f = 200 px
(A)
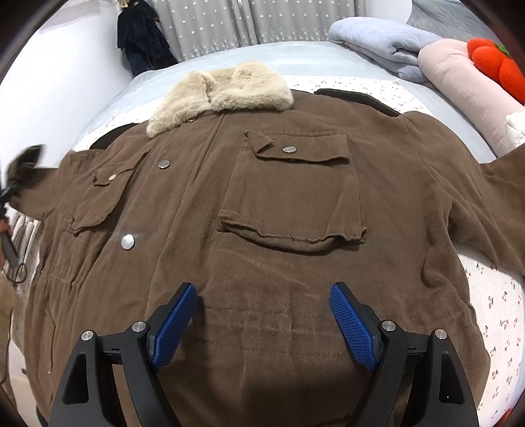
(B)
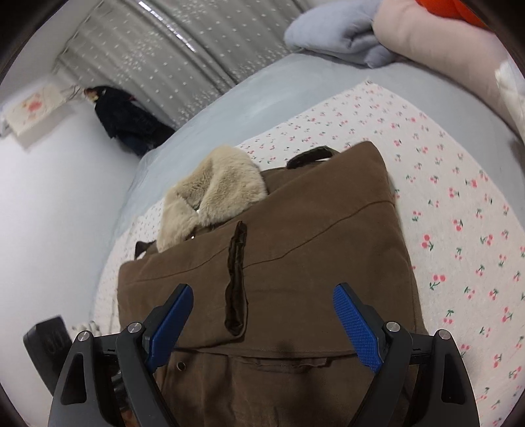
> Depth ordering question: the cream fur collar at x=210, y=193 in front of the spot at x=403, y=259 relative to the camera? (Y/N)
N
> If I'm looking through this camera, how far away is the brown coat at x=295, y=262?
around 0.197 metres
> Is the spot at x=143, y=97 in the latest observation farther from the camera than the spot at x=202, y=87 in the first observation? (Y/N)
Y
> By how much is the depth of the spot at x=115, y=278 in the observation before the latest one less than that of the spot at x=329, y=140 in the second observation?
0.175 metres
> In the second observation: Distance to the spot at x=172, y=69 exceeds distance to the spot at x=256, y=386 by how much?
around 1.290 metres
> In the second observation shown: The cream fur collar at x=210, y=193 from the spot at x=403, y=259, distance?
around 0.289 metres
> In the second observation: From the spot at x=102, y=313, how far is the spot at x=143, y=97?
around 2.184 metres
